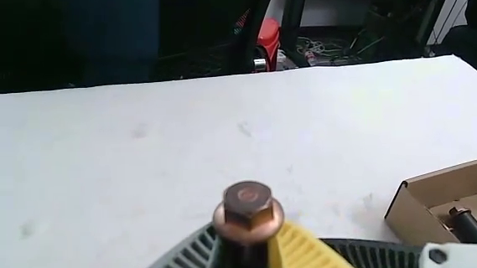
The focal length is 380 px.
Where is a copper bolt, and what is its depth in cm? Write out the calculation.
Location: (248, 217)
Edge pixels: (223, 200), (279, 228)
Size in pixels = sqrt((279 - 223)^2 + (228 - 200)^2) = 63 px
True size: about 1.8 cm
Depth = focal length * true size / size in pixels = 380 * 1.8 / 63 = 10.9 cm
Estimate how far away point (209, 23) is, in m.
0.71
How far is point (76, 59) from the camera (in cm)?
51.0
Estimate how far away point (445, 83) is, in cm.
61.9
